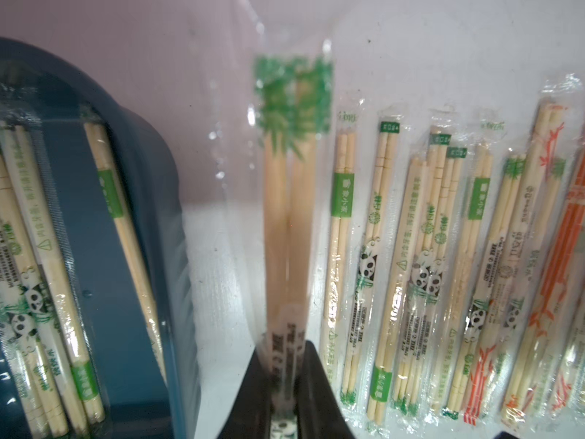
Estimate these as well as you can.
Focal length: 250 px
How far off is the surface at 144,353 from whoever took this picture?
6.8 inches
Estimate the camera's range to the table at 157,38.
5.2 inches
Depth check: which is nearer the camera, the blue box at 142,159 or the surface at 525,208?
the blue box at 142,159
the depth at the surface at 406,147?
6.2 inches
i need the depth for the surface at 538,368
8.0 inches
